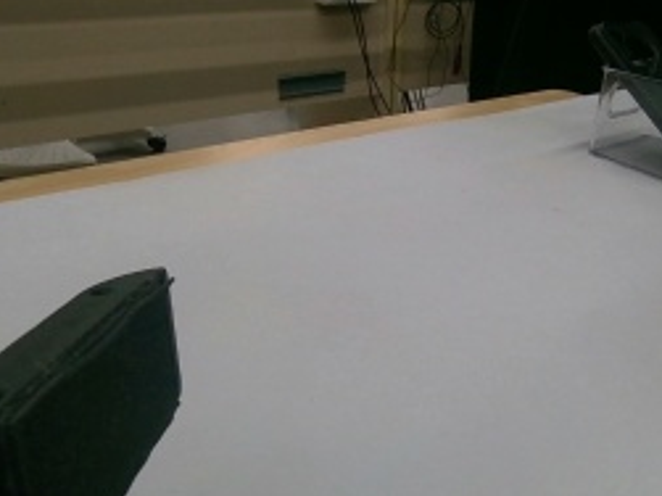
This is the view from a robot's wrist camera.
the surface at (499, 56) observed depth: 1.50 m.
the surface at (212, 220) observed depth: 0.36 m.
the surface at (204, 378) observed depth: 0.24 m.
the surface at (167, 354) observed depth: 0.09 m.
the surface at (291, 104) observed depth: 1.64 m.
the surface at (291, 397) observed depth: 0.23 m.
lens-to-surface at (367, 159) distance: 0.46 m.
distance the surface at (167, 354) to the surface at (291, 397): 0.15 m.
